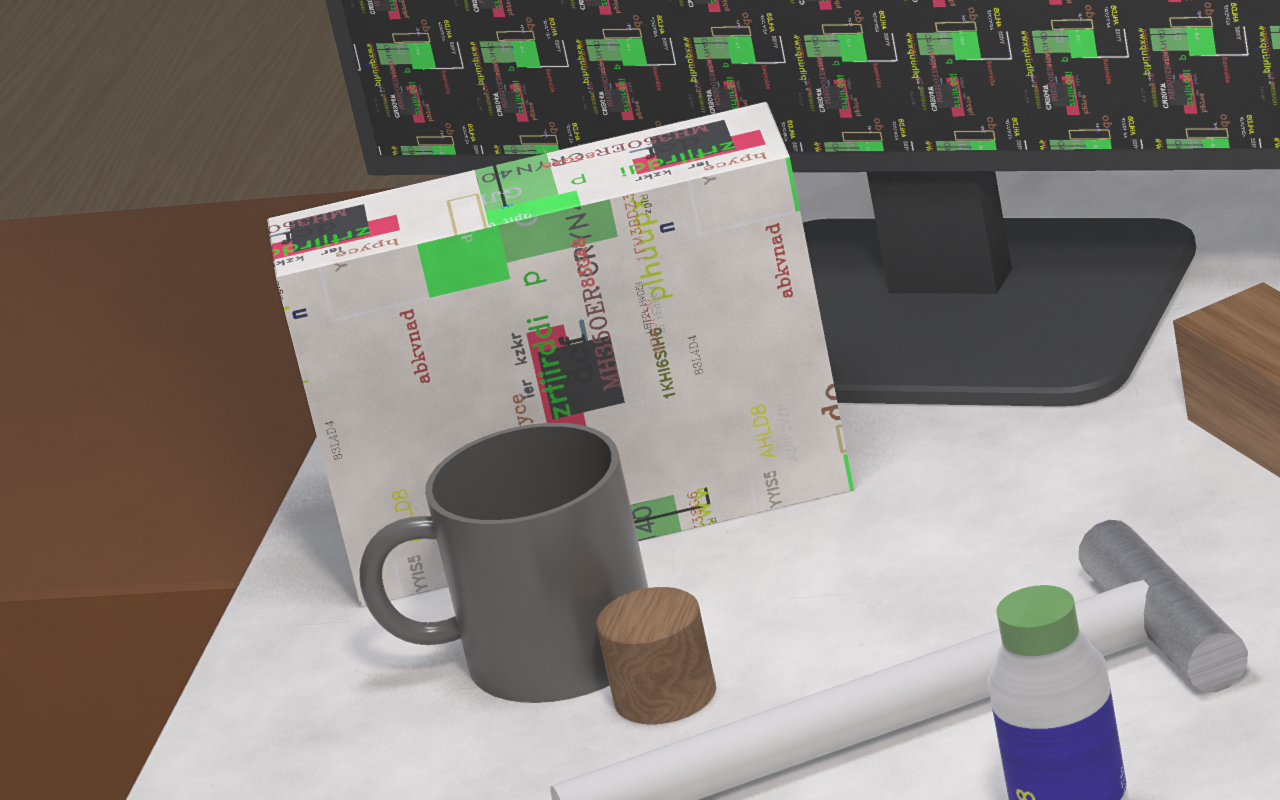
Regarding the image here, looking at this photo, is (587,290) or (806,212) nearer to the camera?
(587,290)

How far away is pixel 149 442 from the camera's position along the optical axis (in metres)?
3.10

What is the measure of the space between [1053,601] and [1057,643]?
0.02 metres

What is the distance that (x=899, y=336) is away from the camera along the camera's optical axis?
210.4 centimetres

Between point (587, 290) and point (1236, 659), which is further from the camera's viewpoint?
point (587, 290)

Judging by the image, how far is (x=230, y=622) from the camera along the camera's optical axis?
2.01 m

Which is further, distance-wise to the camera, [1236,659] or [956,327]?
[956,327]

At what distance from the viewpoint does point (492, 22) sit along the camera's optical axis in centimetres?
213.6

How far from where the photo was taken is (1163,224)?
2154mm

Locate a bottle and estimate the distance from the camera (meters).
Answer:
[1053, 703], 1.688 meters

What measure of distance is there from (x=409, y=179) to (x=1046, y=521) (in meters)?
2.61

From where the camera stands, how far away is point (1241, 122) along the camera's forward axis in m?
2.02

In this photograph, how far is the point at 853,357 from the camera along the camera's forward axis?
6.872 ft

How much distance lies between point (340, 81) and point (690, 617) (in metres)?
2.97

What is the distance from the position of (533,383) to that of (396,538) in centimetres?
10.9

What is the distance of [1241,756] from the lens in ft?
5.77

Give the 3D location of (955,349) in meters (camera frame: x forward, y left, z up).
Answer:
(2.082, -0.148, 0.024)

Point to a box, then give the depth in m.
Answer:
(570, 326), 1.947 m

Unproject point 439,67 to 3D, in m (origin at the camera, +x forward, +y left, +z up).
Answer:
(2.161, 0.097, 0.162)
